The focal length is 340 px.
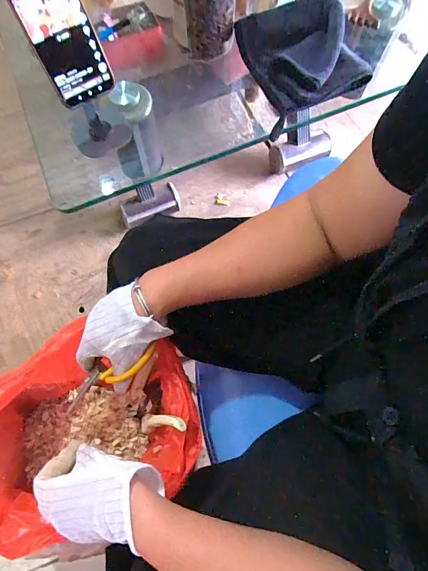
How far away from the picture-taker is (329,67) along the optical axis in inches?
19.30

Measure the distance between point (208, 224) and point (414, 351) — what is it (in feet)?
0.984

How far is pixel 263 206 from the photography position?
100.6cm

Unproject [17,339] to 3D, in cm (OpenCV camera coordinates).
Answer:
(-50.9, 14.1, 83.8)

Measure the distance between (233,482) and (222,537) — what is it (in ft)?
0.510

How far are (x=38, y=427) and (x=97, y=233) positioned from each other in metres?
0.579

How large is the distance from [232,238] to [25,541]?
0.417 meters

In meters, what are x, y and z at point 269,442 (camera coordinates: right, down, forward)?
(0.074, 0.218, 0.467)

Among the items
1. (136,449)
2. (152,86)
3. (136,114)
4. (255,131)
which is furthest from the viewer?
(255,131)

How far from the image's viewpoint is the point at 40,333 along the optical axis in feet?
2.769

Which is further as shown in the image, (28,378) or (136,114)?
(136,114)

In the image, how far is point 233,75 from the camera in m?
0.746

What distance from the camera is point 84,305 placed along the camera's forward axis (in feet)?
2.929

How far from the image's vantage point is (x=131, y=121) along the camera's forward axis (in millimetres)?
524

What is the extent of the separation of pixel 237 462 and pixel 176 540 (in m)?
0.183

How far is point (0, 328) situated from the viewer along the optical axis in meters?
0.848

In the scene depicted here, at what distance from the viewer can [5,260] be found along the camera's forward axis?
3.007 ft

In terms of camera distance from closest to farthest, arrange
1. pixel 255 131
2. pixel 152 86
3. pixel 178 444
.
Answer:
pixel 178 444 < pixel 152 86 < pixel 255 131

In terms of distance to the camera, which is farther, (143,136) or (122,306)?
(143,136)

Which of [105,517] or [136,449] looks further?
[136,449]

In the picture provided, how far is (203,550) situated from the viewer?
28.4cm

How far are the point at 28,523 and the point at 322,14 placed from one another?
0.765 meters

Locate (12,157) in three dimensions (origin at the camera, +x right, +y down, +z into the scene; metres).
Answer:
(-0.635, -0.399, 1.027)
